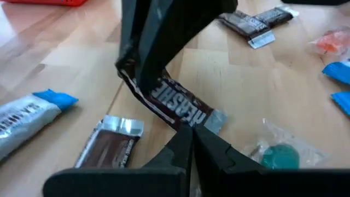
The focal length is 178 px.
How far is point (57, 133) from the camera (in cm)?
11.5
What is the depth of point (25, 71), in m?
0.156
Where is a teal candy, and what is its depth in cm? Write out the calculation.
Pixel: (279, 155)
Endpoints: (262, 157), (298, 156)
Size in the image = √((298 - 262)² + (157 - 156)²) = 36 px
True size ≈ 2.1 cm
Distance = focal length · true size / size in the image = 178 · 2.1 / 36 = 10.4 cm
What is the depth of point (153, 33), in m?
0.095
